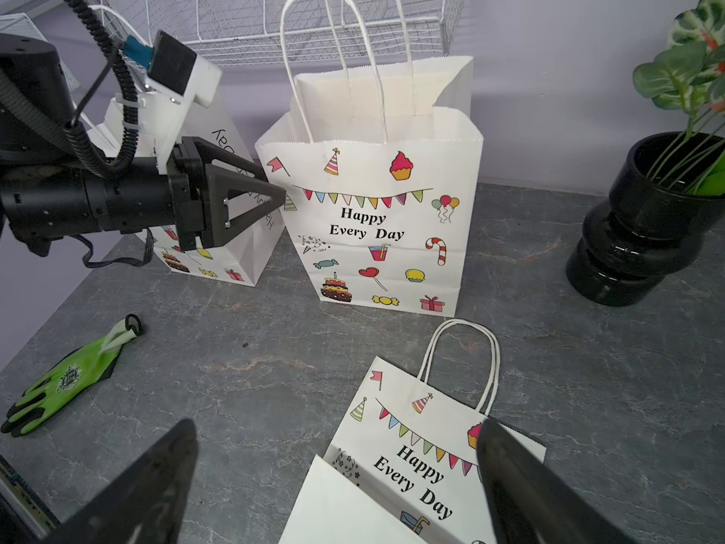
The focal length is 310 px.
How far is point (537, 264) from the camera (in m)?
0.457
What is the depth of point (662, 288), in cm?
39.6
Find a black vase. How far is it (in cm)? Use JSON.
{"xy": [645, 230], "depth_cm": 31.2}
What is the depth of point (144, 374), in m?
0.511
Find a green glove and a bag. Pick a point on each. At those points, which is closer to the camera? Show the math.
Green glove: pixel (84, 368), depth ≈ 52.1 cm
Bag: pixel (372, 148), depth ≈ 25.3 cm
Compare the depths: 25.3 < 52.1
Answer: bag
